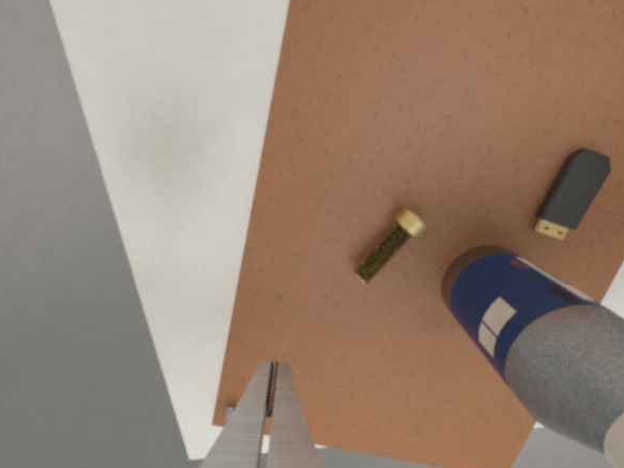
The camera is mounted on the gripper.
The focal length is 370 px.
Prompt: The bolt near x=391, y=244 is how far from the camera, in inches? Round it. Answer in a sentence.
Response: The bolt near x=391, y=244 appears at a camera distance of 8 in.

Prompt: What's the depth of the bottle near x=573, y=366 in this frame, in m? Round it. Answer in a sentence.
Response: The depth of the bottle near x=573, y=366 is 0.13 m.

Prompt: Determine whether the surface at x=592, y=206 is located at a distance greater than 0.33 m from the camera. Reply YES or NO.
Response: NO

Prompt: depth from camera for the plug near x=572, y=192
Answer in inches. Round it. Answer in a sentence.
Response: Looking through the camera, the plug near x=572, y=192 is about 8 in away.

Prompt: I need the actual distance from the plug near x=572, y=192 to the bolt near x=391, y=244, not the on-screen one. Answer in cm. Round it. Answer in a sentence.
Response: distance from the plug near x=572, y=192 to the bolt near x=391, y=244 is roughly 10 cm

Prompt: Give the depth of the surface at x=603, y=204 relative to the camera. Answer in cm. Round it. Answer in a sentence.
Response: Measured from the camera, the surface at x=603, y=204 is 21 cm away.

